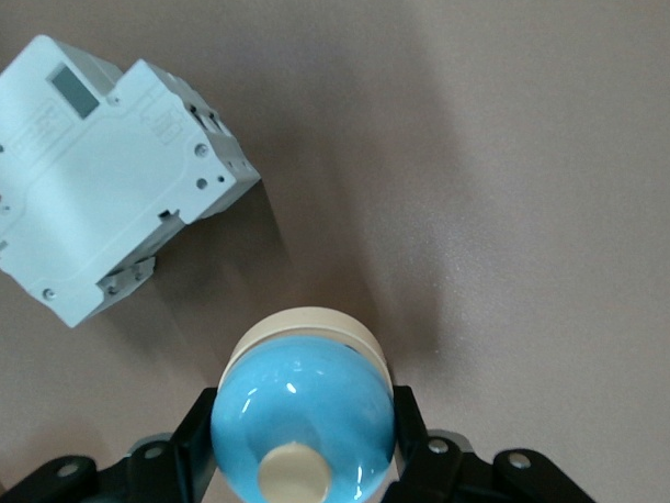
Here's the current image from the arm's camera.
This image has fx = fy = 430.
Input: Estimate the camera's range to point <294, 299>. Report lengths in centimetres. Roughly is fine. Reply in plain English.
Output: Point <294, 299> sits about 16 centimeters away.
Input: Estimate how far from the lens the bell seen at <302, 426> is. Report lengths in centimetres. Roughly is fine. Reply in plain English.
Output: It's about 11 centimeters away.
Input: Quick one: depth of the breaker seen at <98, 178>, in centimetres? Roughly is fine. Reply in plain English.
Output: Approximately 12 centimeters.
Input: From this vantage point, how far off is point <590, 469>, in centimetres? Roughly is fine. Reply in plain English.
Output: 17 centimeters from the camera.
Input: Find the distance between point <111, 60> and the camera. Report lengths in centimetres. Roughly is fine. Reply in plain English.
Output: That's 15 centimeters.
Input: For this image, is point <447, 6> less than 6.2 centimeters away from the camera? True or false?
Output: false
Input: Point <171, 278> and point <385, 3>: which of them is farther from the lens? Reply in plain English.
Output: Point <171, 278> is deeper.
